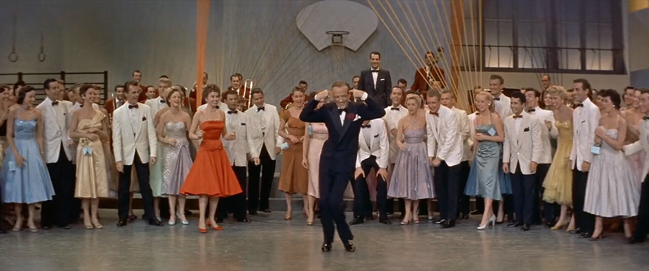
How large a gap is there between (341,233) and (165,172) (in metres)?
2.58

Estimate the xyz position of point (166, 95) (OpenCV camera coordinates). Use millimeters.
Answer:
(-1686, -425, 8406)

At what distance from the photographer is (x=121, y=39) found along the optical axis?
47.9 ft

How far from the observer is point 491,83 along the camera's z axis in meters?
8.70

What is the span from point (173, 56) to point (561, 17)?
7.01 m

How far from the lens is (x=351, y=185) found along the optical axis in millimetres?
8891

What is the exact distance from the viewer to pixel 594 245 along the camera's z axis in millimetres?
6703

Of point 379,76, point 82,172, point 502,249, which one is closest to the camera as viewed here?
point 502,249

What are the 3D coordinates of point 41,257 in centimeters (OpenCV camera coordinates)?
(-222, 96, 618)

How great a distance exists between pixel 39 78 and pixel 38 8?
4.39 feet

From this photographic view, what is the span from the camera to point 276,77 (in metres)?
13.2

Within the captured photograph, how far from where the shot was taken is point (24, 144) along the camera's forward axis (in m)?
7.77

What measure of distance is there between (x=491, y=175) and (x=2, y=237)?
4.76 m

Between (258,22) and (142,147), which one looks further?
(258,22)

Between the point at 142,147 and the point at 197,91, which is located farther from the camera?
the point at 197,91

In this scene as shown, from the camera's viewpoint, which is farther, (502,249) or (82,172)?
(82,172)

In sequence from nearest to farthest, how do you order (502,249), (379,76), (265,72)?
(502,249)
(379,76)
(265,72)

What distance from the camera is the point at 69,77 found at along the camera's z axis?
48.1 ft

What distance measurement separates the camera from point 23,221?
26.5 ft

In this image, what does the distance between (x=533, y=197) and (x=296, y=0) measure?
6.58 meters

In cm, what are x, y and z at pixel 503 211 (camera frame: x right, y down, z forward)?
(191, 81, 839)

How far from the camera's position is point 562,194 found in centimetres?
764

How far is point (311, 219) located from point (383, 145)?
109 centimetres
